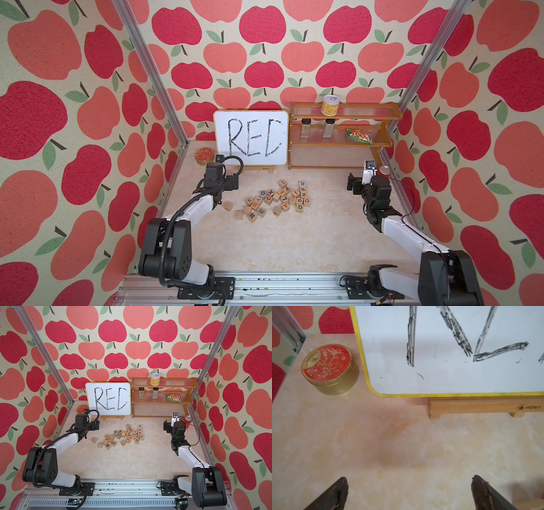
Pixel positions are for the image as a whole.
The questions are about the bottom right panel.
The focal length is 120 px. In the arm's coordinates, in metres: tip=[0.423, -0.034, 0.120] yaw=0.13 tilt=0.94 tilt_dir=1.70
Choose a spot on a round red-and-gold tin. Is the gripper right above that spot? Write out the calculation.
Round red-and-gold tin: at (328, 368)
Going straight down, the gripper lands at: (408, 481)
Error right in the picture: about -0.153 m
Error up in the picture: about 0.183 m
Picture right, in the arm's axes = (cos(yaw), sin(yaw)) = (cos(0.13), sin(0.13)) = (0.992, 0.130)
Picture up, in the arm's axes = (-sin(yaw), cos(yaw)) = (-0.130, 0.992)
Move = error right * picture right + error up * picture up = -0.153 * (0.992, 0.130) + 0.183 * (-0.130, 0.992) = (-0.176, 0.162) m
Target = tip + move = (0.423, -0.034) + (-0.176, 0.162) = (0.247, 0.128) m
Length of the move = sqrt((-0.176)^2 + 0.162^2) = 0.239 m
Lined up (within 0.02 m)? 0.239 >= 0.02, so no
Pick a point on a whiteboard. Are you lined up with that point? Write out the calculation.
Whiteboard: at (462, 377)
Going straight down, the gripper lands at: (408, 481)
Error right in the picture: about 0.079 m
Error up in the picture: about 0.124 m
Picture right, in the arm's axes = (cos(yaw), sin(yaw)) = (cos(0.13), sin(0.13)) = (0.992, 0.130)
Picture up, in the arm's axes = (-sin(yaw), cos(yaw)) = (-0.130, 0.992)
Move = error right * picture right + error up * picture up = 0.079 * (0.992, 0.130) + 0.124 * (-0.130, 0.992) = (0.062, 0.133) m
Target = tip + move = (0.423, -0.034) + (0.062, 0.133) = (0.485, 0.099) m
Length of the move = sqrt(0.062^2 + 0.133^2) = 0.147 m
Lined up (within 0.02 m)? 0.147 >= 0.02, so no
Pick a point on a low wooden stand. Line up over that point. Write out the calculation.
Low wooden stand: at (494, 406)
Going straight down, the gripper lands at: (408, 481)
Error right in the picture: about 0.128 m
Error up in the picture: about 0.090 m
Picture right, in the arm's axes = (cos(yaw), sin(yaw)) = (cos(0.13), sin(0.13)) = (0.992, 0.130)
Picture up, in the arm's axes = (-sin(yaw), cos(yaw)) = (-0.130, 0.992)
Move = error right * picture right + error up * picture up = 0.128 * (0.992, 0.130) + 0.090 * (-0.130, 0.992) = (0.115, 0.106) m
Target = tip + move = (0.423, -0.034) + (0.115, 0.106) = (0.538, 0.072) m
Length of the move = sqrt(0.115^2 + 0.106^2) = 0.156 m
Lined up to begin with (within 0.02 m)? 0.156 >= 0.02, so no
